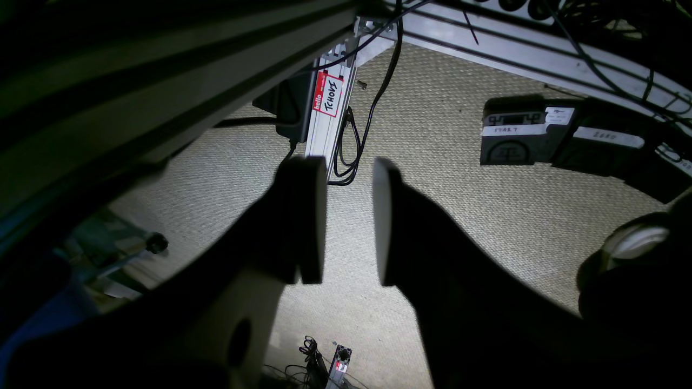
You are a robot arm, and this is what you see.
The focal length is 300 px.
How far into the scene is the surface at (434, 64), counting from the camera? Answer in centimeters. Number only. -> 59.3
